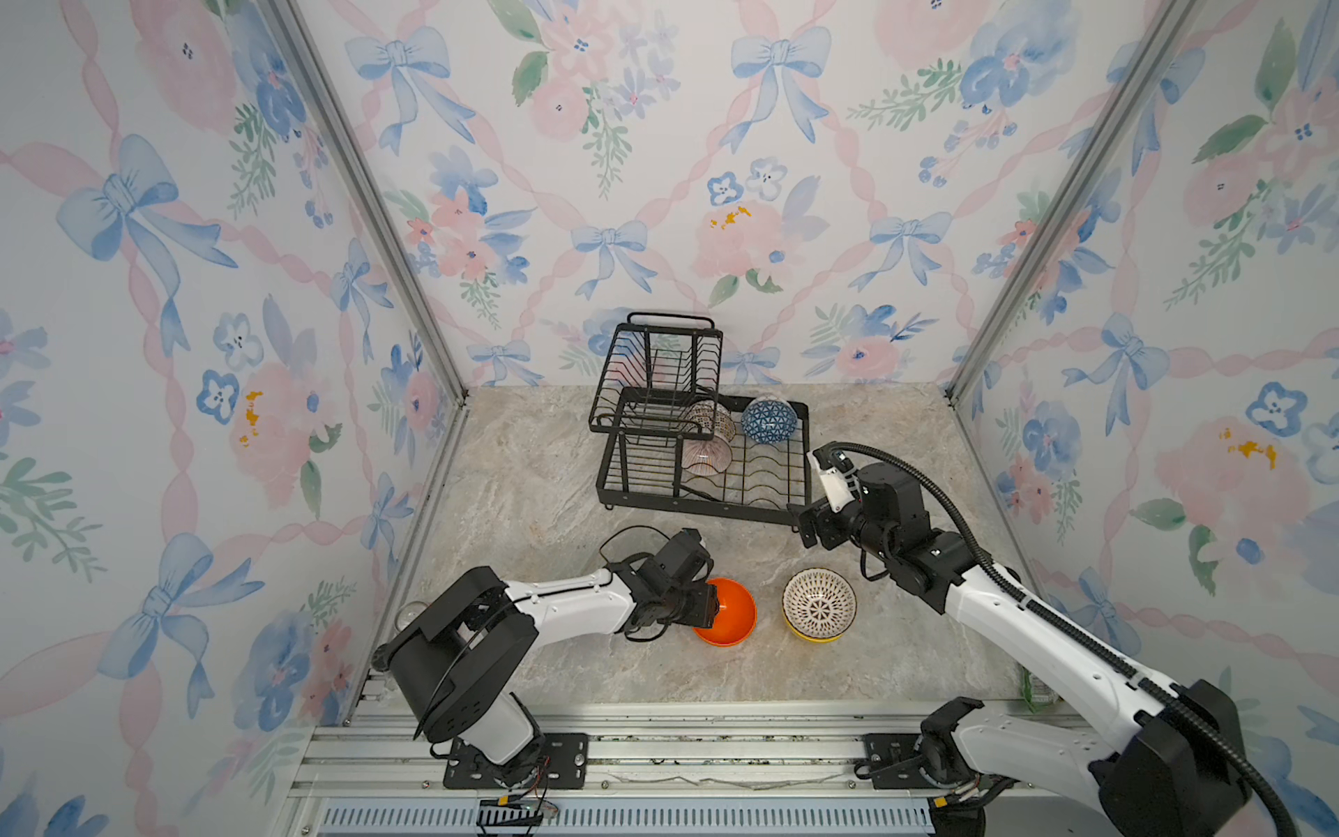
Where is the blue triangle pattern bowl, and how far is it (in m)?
(766, 420), 1.133 m
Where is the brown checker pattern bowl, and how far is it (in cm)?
(719, 423), 111.4 cm
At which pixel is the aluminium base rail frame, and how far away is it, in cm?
(800, 771), 75.0 cm
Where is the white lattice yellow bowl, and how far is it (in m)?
(818, 604), 0.868 m
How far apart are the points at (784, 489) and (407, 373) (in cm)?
79.8
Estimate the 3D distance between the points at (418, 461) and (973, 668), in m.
1.105
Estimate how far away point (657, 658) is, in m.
0.850
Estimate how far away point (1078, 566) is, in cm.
86.4
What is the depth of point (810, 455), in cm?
72.8
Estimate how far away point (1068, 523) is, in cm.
92.2
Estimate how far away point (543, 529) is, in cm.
99.5
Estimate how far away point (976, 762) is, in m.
0.621
